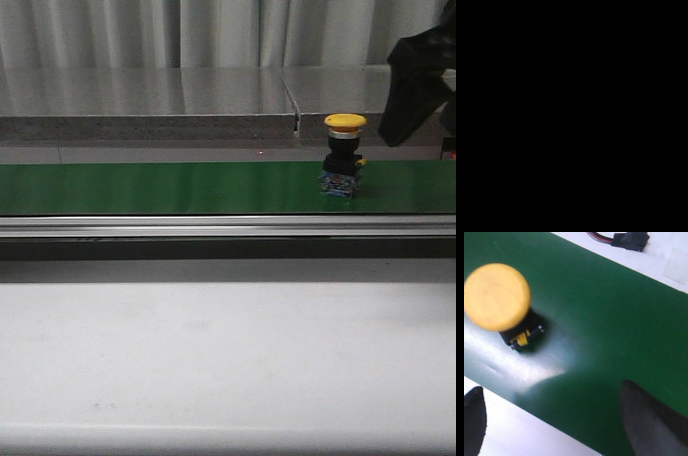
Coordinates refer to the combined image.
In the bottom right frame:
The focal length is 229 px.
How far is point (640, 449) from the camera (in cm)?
9.5
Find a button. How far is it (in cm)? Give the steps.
Pixel: (496, 296)
Endpoints: (471, 272), (520, 321)
Apparent size = √((520 - 471)² + (321 - 272)²) = 69 px
Actual size ≈ 3.4 cm
Depth = focal length · actual size / apparent size = 229 · 3.4 / 69 = 11.3 cm
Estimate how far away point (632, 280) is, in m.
0.201
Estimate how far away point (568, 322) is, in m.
0.196
